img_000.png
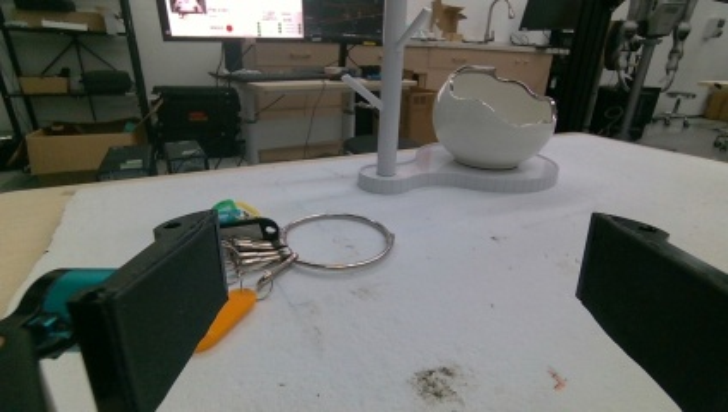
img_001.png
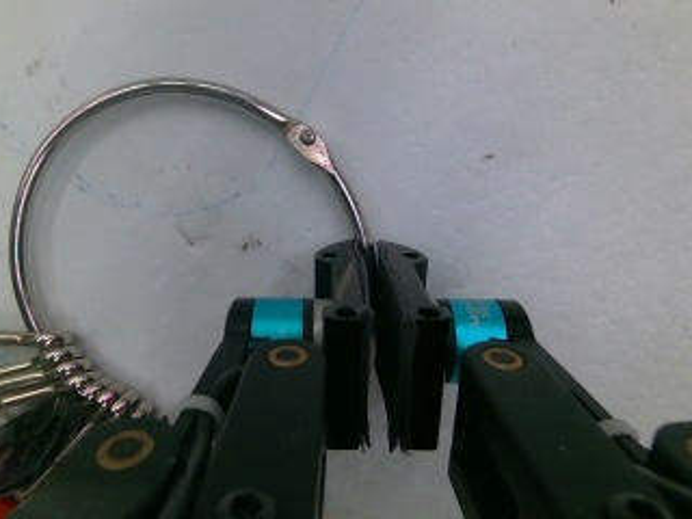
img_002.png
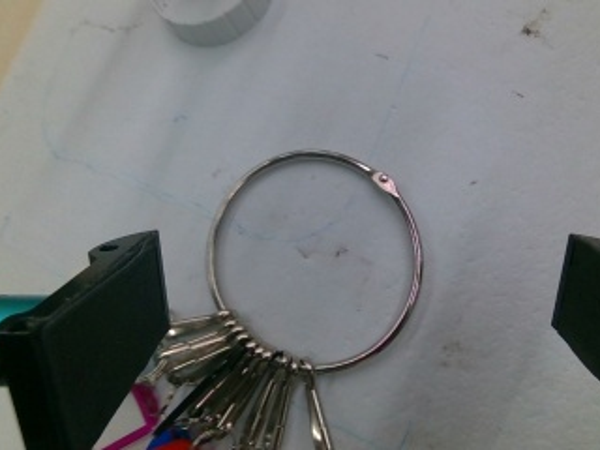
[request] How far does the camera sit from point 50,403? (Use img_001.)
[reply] Approximately 0.3 ft.
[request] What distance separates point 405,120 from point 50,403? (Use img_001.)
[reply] Approximately 0.3 ft.
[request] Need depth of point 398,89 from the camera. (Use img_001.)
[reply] Approximately 0.3 ft.
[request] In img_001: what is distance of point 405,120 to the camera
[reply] Approximately 0.3 ft.
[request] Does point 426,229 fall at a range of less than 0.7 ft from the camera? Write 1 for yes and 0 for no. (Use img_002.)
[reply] 1
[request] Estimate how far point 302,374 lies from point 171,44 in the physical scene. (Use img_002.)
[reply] Approximately 0.5 ft.
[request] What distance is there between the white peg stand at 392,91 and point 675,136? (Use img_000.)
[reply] Approximately 13.9 ft.
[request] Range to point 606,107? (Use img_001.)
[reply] Approximately 0.3 ft.
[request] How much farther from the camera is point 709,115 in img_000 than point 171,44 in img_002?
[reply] 10.7 ft.
